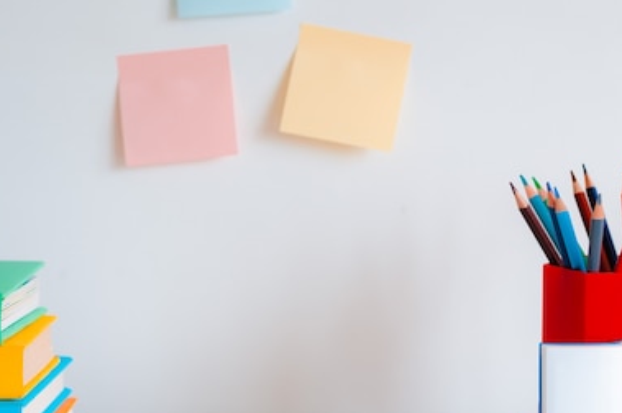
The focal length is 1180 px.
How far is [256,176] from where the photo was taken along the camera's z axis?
118 cm

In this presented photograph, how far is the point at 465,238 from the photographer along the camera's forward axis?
46.0 inches

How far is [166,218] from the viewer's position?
1.19m

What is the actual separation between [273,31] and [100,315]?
1.10 ft

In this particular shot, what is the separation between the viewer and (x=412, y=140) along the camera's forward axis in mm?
1168

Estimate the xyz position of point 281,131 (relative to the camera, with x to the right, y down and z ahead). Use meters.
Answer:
(-0.03, -0.07, 1.17)

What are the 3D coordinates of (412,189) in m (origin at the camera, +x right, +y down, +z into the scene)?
(0.10, -0.02, 1.17)

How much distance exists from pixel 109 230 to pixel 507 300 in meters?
0.41

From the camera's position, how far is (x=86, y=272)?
3.95ft

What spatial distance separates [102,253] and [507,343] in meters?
0.42

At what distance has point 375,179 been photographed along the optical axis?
1.17 meters

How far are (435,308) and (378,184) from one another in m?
0.14

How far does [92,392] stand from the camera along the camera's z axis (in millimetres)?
1216

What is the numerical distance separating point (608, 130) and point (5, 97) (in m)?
0.60

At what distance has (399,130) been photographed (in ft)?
3.83

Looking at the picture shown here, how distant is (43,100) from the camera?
1.20 meters

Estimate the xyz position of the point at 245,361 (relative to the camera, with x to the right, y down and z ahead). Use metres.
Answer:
(-0.07, 0.16, 1.20)

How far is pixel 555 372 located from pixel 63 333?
0.54 metres
